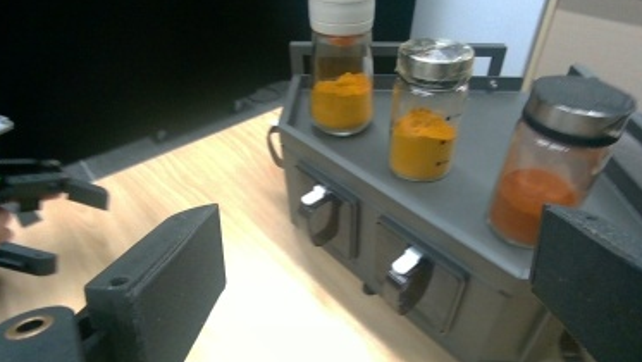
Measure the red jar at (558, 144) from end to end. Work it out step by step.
True span ≈ 11.8 cm
Endpoints: (508, 242), (592, 79)
Apparent span = sqrt((592 - 508)^2 + (242 - 79)^2) = 183 px
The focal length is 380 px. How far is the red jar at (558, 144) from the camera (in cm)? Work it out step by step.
Distance from the camera = focal length * true span / apparent span = 380 * 11.8 / 183 = 24.5 cm
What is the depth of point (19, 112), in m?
1.26
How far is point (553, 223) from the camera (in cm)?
8.9
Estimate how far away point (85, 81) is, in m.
1.35
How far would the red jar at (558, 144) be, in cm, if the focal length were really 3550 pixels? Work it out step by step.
Distance from the camera = focal length * true span / apparent span = 3550 * 11.8 / 183 = 228.9 cm
